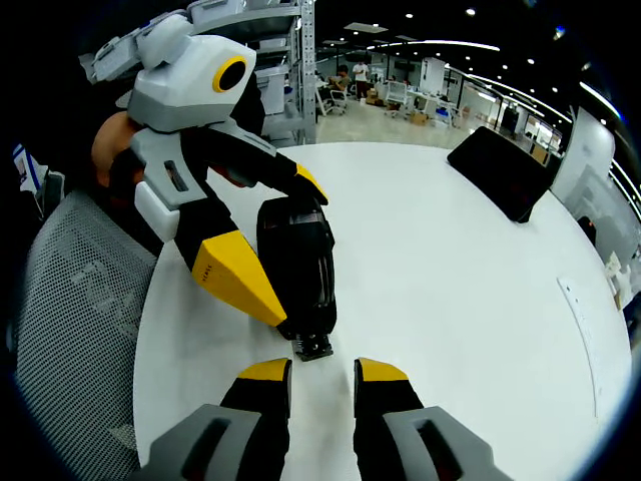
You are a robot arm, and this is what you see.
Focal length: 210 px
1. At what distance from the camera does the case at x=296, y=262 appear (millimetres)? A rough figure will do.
roughly 127 millimeters
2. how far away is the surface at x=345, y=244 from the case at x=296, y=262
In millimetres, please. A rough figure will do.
roughly 115 millimeters
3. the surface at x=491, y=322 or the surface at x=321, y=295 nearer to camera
the surface at x=321, y=295
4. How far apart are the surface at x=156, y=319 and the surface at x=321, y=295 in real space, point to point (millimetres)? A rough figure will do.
roughly 185 millimeters
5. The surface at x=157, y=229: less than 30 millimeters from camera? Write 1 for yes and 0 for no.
0
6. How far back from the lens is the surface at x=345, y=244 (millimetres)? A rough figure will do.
roughly 233 millimeters
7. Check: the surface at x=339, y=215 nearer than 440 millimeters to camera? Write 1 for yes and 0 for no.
1
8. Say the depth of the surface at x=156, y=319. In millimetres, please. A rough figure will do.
roughly 167 millimeters
